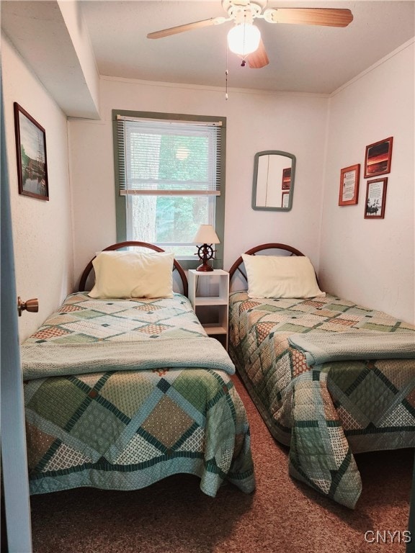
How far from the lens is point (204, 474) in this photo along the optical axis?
133 cm

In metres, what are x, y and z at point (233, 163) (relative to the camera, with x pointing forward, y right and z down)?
(3.18, 0.25, -1.09)

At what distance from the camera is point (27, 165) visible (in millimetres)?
1869

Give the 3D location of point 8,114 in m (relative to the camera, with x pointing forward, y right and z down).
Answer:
(1.61, -0.98, -0.79)

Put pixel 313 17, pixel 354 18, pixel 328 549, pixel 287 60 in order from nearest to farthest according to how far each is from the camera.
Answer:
pixel 328 549, pixel 313 17, pixel 354 18, pixel 287 60

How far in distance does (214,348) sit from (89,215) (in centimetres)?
204

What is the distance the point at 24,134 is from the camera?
1816mm

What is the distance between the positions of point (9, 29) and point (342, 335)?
89.0 inches

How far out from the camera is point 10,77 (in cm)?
161

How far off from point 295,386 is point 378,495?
1.97 ft

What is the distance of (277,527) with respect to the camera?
4.50ft

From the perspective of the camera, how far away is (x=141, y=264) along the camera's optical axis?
9.11 ft

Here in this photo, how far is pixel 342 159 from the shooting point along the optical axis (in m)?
3.03

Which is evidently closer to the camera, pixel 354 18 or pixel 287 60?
pixel 354 18

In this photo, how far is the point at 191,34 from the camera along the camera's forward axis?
218 cm

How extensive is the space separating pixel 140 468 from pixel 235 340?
1544 millimetres

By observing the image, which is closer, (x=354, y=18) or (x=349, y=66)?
(x=354, y=18)

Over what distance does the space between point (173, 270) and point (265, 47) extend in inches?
75.9

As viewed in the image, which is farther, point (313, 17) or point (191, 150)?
point (191, 150)

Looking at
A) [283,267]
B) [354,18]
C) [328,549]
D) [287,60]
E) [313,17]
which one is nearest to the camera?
[328,549]

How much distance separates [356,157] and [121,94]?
6.97ft

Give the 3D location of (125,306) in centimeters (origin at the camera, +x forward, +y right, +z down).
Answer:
(244, -61, 22)

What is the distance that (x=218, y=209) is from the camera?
3191mm
